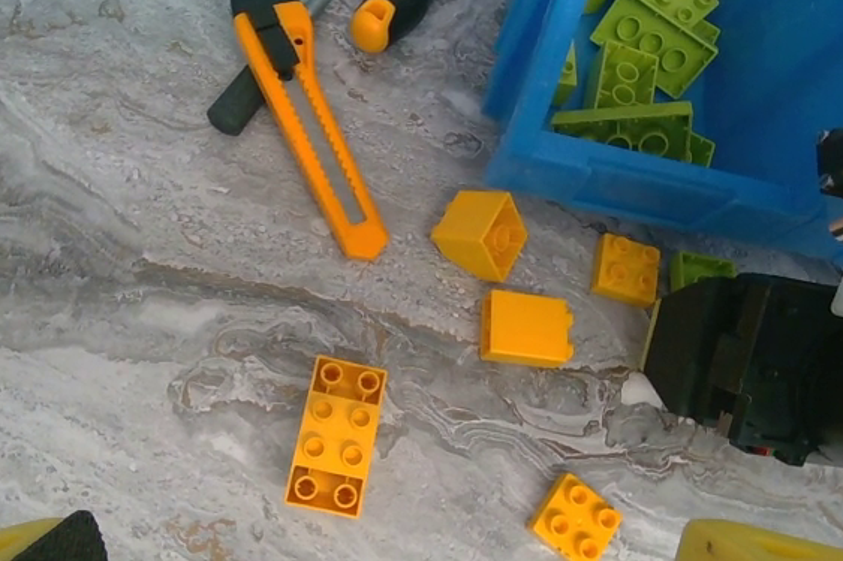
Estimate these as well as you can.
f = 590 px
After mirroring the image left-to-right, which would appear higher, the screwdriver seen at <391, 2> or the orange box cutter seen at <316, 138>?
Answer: the screwdriver
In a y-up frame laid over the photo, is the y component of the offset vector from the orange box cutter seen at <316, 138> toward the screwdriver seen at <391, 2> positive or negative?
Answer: positive
